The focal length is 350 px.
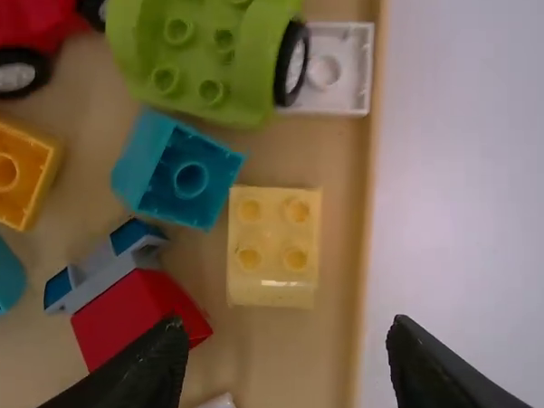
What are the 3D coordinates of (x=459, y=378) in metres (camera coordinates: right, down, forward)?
(0.033, 0.031, 0.060)

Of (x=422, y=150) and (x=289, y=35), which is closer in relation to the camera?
(x=289, y=35)

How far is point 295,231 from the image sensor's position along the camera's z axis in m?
0.125

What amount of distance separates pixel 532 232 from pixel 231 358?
0.136 metres

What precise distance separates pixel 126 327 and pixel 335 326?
0.260 ft

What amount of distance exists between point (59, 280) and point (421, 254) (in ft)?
0.473

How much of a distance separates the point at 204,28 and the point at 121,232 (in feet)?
0.261

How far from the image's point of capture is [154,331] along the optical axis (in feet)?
0.263

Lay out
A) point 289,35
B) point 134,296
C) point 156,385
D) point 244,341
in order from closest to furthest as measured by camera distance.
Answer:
1. point 156,385
2. point 289,35
3. point 134,296
4. point 244,341

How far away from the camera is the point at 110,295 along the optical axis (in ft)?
0.418

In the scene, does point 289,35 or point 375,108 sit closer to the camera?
point 289,35

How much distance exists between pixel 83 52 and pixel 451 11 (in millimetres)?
148

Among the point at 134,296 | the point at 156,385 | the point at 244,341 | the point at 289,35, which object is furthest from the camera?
the point at 244,341

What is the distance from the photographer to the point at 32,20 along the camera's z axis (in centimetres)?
12.3

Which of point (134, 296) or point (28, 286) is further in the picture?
point (28, 286)

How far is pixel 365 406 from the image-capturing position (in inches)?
5.91

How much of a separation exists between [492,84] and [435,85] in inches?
0.90

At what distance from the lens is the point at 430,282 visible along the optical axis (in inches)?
5.69

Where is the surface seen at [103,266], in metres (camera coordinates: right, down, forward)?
(-0.062, 0.023, 0.132)

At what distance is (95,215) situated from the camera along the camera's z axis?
149 mm

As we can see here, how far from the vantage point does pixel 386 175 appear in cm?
14.3

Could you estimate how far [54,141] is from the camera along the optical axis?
0.130m

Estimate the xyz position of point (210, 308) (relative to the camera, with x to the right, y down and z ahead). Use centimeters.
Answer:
(-2.5, 4.4, 14.7)
